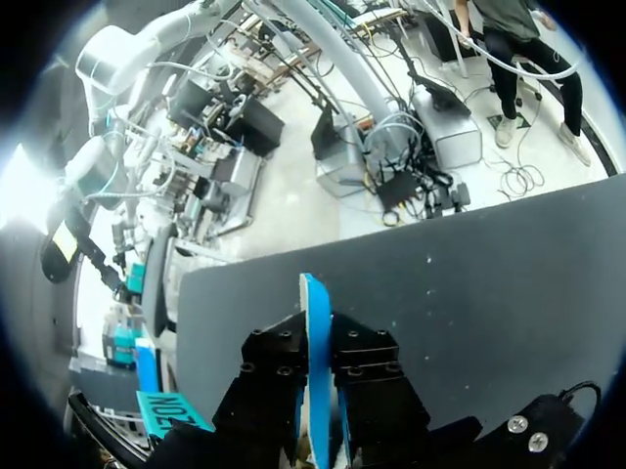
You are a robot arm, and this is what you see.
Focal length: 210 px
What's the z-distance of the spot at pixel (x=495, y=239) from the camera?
0.13 m
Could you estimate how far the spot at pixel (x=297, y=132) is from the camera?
1.83 m
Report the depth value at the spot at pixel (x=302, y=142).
1.71 m
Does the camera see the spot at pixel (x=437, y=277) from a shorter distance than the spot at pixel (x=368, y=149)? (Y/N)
Y
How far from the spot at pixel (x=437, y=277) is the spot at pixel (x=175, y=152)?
2.14 m
